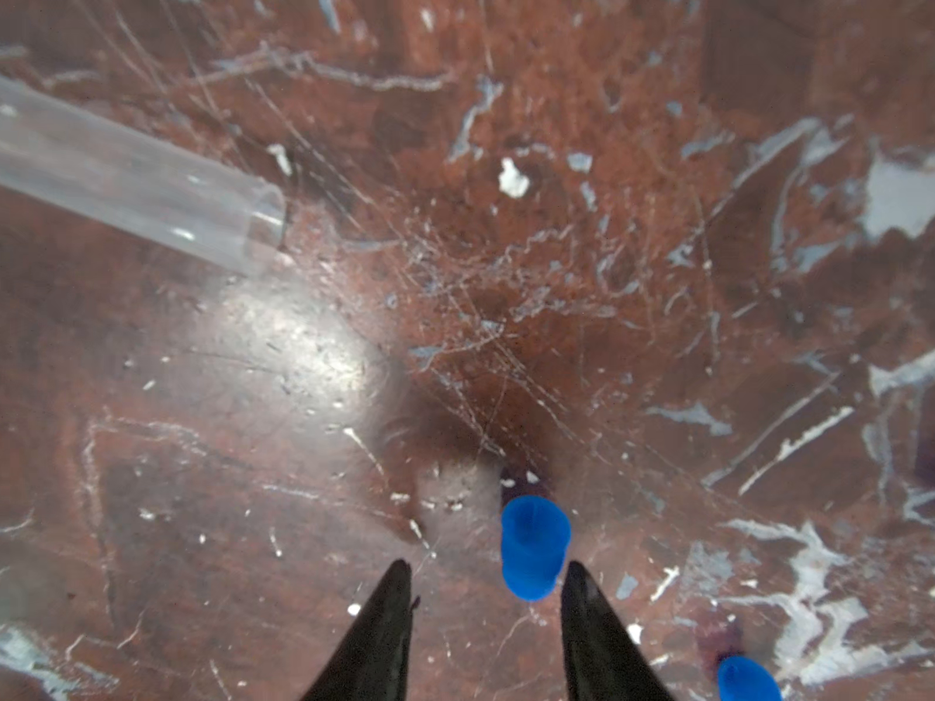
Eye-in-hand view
lateral/vertical alignment correction for the tube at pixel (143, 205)
Answer:
left 6.3 cm, up 7.8 cm
The tube — how far ahead of the fingertips along the approach axis?
Answer:
1.3 cm
Test item: indicate whether the blue stopper at pixel (533, 519) is located left or right of the gripper.
Answer:
right
How far back from the lens is the blue stopper at pixel (533, 519)?
Answer:
9.5 cm
What is the up/down distance the TCP must travel in the tool frame to align with the blue stopper at pixel (533, 519)?
Answer:
up 1.2 cm
